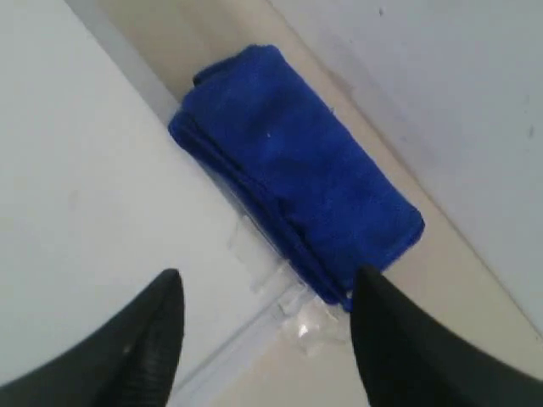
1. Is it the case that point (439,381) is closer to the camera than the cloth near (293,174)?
Yep.
